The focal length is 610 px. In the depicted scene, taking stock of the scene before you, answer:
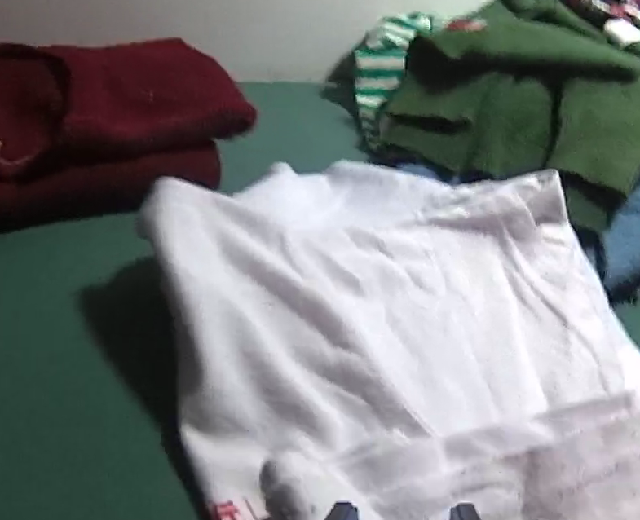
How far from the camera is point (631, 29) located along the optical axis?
17.96 inches

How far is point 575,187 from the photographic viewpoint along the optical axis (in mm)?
385

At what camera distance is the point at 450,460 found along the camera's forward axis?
0.672 feet

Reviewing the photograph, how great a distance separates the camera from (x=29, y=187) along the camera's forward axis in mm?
322

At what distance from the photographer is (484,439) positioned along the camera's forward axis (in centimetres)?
21.4

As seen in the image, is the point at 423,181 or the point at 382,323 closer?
the point at 382,323

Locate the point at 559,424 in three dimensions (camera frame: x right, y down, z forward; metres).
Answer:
(0.096, 0.065, 0.224)

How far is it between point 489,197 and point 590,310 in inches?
3.55

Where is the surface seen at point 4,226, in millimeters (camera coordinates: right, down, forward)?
(-186, -26, 324)

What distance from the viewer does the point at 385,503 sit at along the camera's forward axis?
194mm

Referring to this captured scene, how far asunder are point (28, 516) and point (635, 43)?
524 millimetres

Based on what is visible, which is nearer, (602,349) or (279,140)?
(602,349)

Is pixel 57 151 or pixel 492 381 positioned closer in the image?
pixel 492 381

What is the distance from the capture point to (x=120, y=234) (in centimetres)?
33.7

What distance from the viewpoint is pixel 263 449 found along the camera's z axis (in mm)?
222

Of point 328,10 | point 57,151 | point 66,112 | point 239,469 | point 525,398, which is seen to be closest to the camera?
point 239,469

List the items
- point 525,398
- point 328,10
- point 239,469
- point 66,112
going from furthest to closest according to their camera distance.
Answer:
point 328,10 > point 66,112 > point 525,398 > point 239,469

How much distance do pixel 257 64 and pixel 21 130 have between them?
25.6 cm

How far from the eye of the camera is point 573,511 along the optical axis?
0.20 m

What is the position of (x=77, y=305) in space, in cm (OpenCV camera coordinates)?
(-12.1, 1.8, 28.6)

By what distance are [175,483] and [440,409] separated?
111 mm

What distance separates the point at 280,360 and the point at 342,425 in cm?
3.8

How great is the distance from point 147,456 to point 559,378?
0.606 feet
